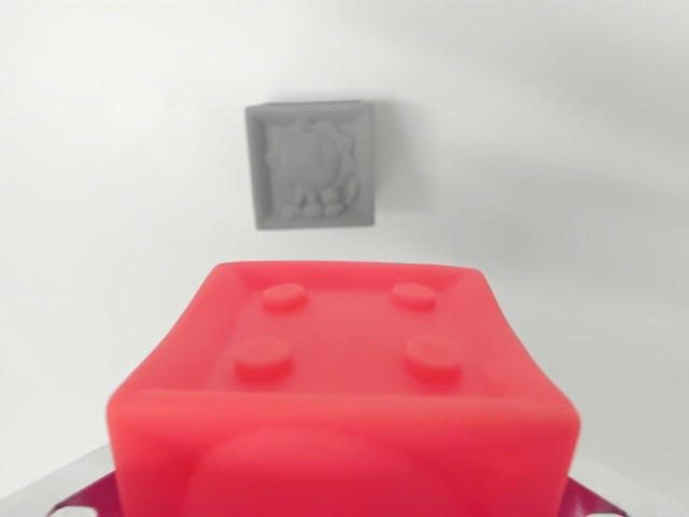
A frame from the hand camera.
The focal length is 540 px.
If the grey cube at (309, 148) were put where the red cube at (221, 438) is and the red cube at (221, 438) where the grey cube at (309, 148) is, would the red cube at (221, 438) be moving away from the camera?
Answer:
yes
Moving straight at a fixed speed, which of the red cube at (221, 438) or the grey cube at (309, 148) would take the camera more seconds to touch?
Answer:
the grey cube
